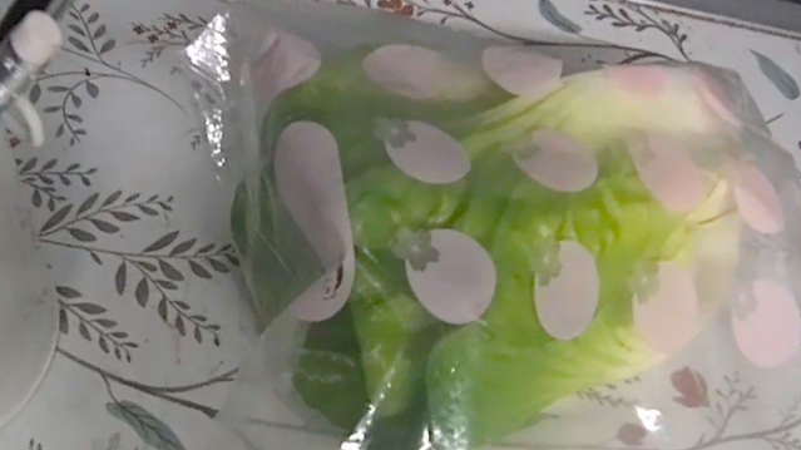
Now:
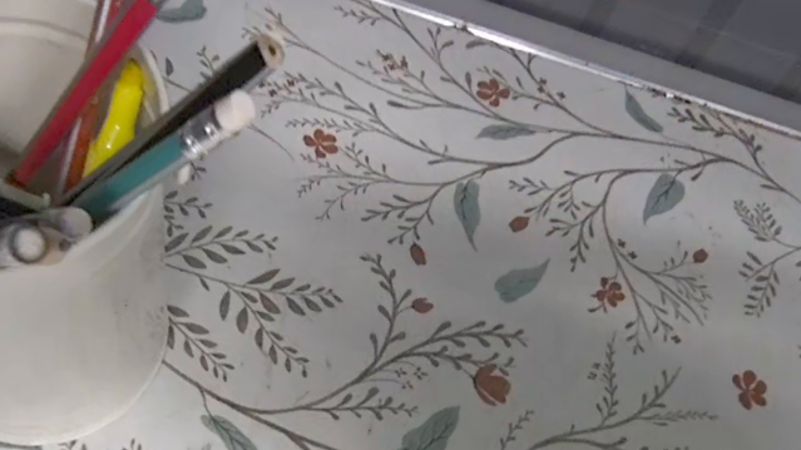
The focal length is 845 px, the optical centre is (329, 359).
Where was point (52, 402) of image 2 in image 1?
out of view
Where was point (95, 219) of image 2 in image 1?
out of view
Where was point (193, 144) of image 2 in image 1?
out of view
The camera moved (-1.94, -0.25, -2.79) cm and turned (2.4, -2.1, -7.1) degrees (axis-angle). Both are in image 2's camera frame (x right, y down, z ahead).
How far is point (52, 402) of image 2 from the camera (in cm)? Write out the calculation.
Same point in image 1: out of view, so can't triangulate
Depth ≈ 27.7 cm
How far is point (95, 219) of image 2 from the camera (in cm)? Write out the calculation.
Same point in image 1: out of view, so can't triangulate
Depth ≈ 21.7 cm
